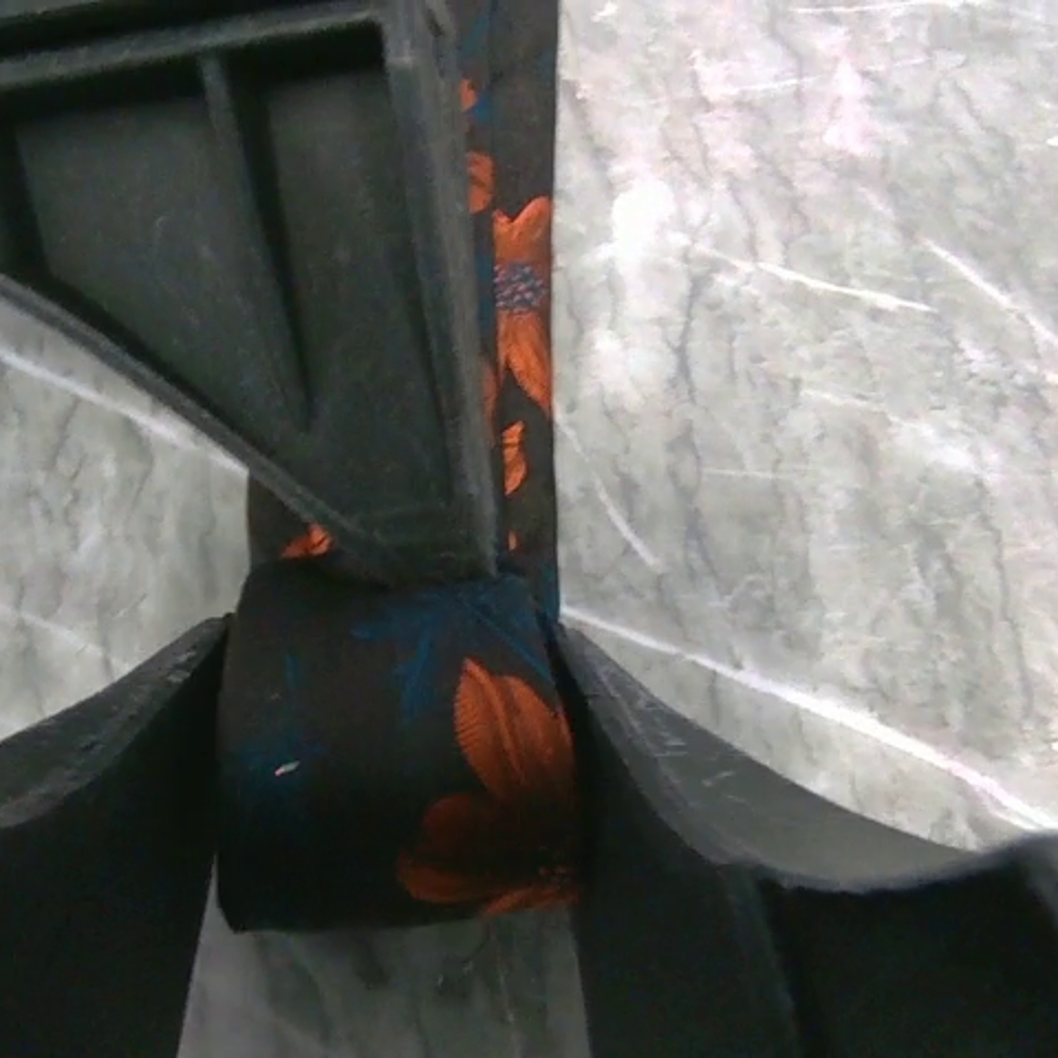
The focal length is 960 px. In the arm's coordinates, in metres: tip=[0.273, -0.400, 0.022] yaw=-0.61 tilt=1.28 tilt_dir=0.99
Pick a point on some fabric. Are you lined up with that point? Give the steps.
Fabric: pixel (397, 759)
Where the gripper would land, going straight down: (392, 646)
Gap right in the image: about 0.005 m
Gap up in the image: about -0.022 m
Image right, in the arm's axes = (cos(yaw), sin(yaw)) = (cos(-0.61), sin(-0.61)) = (0.820, -0.573)
Image up, in the arm's axes = (-sin(yaw), cos(yaw)) = (0.573, 0.820)
Move = gap right * image right + gap up * image up = 0.005 * (0.820, -0.573) + (-0.022) * (0.573, 0.820) = (-0.009, -0.021) m
Target = tip + move = (0.273, -0.400) + (-0.009, -0.021) = (0.264, -0.421) m
Distance to move = sqrt((-0.009)^2 + (-0.021)^2) = 0.023 m
Lined up (within 0.02 m)? 0.023 >= 0.02, so no
